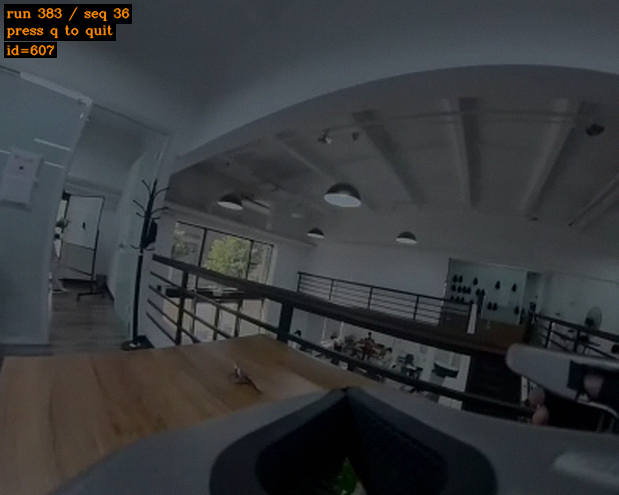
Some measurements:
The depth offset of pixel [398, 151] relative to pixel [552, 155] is 181 cm.
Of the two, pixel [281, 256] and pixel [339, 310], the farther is pixel [281, 256].
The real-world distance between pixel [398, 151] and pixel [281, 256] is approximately 459 cm.
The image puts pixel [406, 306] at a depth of 632 cm.
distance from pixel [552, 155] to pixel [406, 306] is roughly 514 cm
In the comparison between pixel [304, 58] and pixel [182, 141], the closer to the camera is pixel [304, 58].
